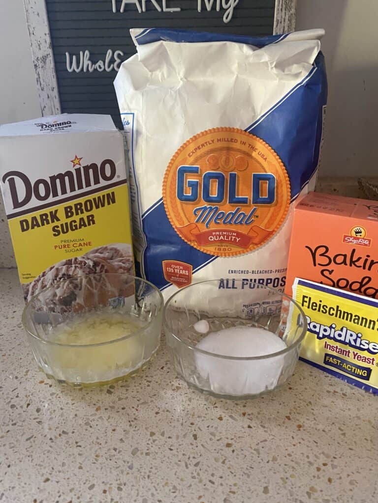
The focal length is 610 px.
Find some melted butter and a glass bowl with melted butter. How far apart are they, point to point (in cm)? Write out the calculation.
Melted butter: pixel (98, 355), depth ≈ 40.9 cm
Glass bowl with melted butter: pixel (95, 328), depth ≈ 45.0 cm
Gap across the image ≈ 1.6 cm
Depth gap = 45.0 - 40.9 = 4.1 cm
Total distance = √(gap across the image² + depth gap²) = √(1.6² + 4.1²) = 4.4 cm
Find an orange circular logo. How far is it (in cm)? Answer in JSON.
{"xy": [226, 191], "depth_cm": 44.0}
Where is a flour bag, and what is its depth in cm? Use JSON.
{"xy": [219, 151], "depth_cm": 43.3}
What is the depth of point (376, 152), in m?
0.558
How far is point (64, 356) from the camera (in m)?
0.407
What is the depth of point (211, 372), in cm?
40.0
